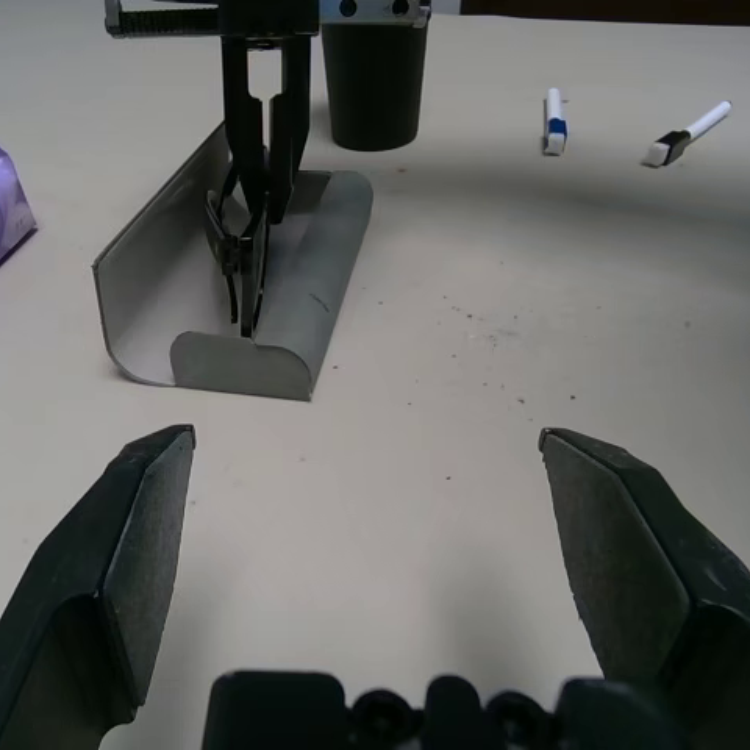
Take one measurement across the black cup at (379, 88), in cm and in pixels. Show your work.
Physical size ≈ 5.8 cm
Edge pixels: (328, 88), (421, 88)
Apparent size = 421 − 328 = 93 px
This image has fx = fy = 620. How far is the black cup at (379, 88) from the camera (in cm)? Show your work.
Depth = focal length × physical size ÷ apparent size = 620 × 5.8 ÷ 93 = 38.7 cm
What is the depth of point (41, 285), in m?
0.308
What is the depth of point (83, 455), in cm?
21.7
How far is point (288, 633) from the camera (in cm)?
16.1
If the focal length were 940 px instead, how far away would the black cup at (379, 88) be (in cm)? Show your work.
Depth = focal length × physical size ÷ apparent size = 940 × 5.8 ÷ 93 = 58.6 cm
